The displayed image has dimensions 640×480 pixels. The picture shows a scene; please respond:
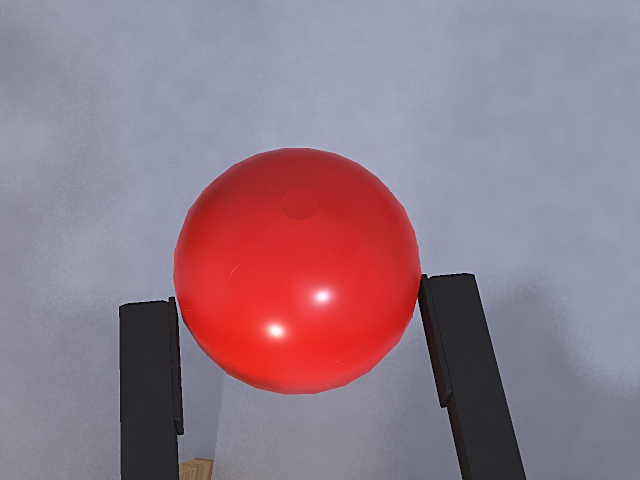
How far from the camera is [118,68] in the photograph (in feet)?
3.814

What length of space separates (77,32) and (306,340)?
3.358 feet

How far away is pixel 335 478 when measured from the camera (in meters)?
1.072

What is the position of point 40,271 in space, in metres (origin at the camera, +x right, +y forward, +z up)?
(-0.335, 1.116, -0.038)

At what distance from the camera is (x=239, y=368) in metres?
0.248

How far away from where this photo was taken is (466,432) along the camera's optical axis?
24.0 cm

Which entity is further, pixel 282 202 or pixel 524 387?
pixel 524 387

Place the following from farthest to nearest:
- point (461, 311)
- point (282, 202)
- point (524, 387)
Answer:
1. point (524, 387)
2. point (461, 311)
3. point (282, 202)

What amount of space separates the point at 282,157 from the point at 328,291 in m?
0.043

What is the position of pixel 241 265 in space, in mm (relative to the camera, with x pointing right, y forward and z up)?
(-20, 235, -6)

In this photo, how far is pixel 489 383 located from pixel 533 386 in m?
0.877

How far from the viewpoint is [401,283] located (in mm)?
246

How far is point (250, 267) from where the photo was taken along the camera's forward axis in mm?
234

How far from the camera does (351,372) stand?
24.9cm

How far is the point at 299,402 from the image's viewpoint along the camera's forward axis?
42.83 inches

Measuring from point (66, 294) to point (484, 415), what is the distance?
93.5cm

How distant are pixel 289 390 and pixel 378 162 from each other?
2.957 feet

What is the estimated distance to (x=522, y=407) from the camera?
1.087m

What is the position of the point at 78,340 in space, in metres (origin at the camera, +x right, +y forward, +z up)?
(-0.286, 1.101, -0.119)

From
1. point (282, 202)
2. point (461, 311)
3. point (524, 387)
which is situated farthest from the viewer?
point (524, 387)
